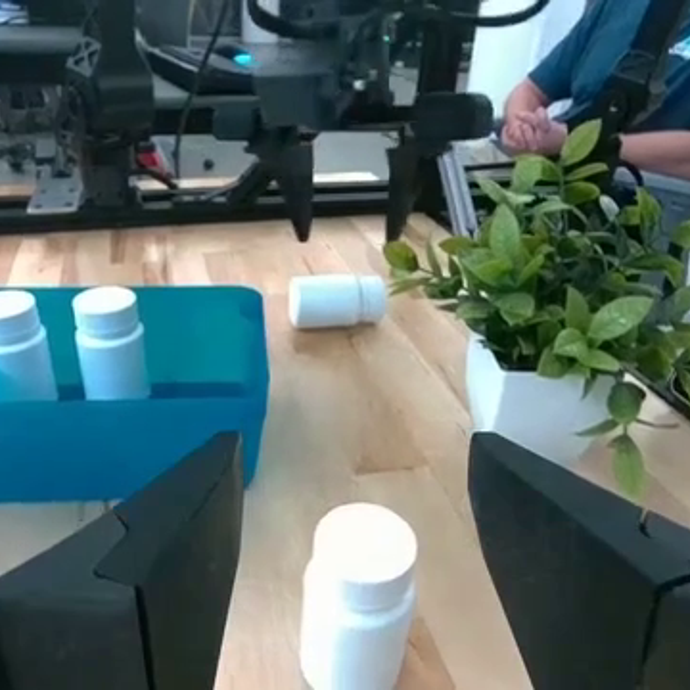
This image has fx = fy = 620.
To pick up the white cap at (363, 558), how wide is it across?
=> ~1.3 in
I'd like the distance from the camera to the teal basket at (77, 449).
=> ~11.8 in
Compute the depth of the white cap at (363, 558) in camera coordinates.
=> ~8.2 in
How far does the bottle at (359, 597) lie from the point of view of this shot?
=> ~8.1 in
